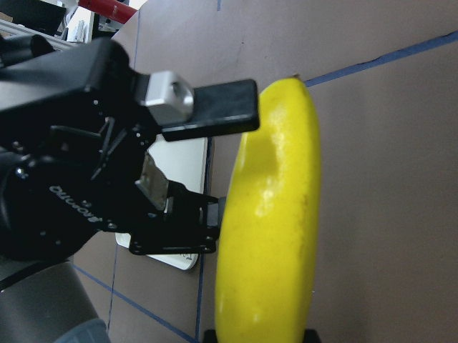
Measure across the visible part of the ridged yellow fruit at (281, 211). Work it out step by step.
Real span ≈ 3.9 cm
Opposite edges: (226, 207), (318, 215)
Span in the image = √((318 - 226)² + (215 - 207)²) = 92 px
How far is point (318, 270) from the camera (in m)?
0.39
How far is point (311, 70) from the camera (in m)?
0.43
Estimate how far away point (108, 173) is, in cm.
16.5
